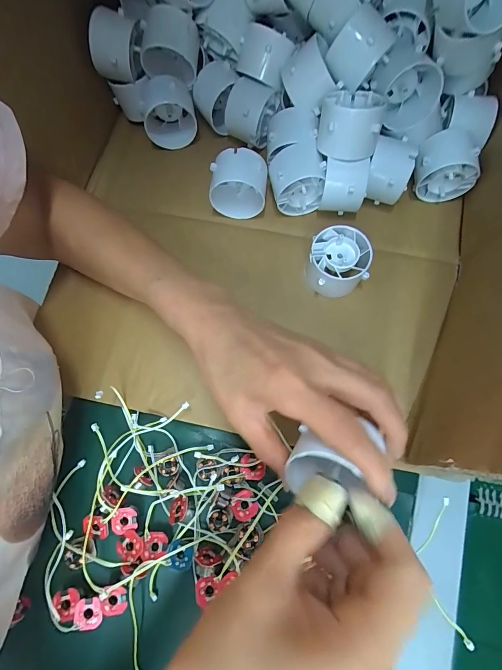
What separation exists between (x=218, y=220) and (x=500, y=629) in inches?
15.87

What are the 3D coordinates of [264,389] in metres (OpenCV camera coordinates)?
(0.007, 0.029, 0.171)

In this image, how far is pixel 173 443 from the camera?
269mm

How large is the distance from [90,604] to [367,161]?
39.7 cm

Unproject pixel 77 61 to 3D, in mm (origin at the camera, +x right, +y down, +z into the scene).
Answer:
(-155, -244, 296)

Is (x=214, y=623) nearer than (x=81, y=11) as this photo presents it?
Yes

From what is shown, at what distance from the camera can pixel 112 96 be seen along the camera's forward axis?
0.34 meters

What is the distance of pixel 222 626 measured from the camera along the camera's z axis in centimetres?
12.0

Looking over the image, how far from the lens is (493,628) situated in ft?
0.79

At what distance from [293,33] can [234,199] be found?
15.8cm

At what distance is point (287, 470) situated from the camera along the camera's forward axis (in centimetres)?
18.3

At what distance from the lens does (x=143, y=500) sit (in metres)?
0.25

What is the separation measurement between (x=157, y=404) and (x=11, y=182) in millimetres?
178

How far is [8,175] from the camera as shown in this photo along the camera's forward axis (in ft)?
0.65

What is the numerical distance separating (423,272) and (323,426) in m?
0.21

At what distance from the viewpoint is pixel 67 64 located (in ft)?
0.94

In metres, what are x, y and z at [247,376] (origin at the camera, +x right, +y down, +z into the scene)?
(-0.002, 0.023, 0.176)

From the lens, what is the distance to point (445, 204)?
0.31 m

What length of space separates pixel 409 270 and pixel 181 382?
0.735 ft

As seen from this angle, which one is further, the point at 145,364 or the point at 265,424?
the point at 145,364

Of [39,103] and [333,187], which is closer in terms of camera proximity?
[333,187]

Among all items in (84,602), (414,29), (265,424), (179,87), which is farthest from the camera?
(179,87)

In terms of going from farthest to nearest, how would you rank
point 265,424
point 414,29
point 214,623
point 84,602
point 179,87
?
point 179,87 → point 414,29 → point 84,602 → point 265,424 → point 214,623
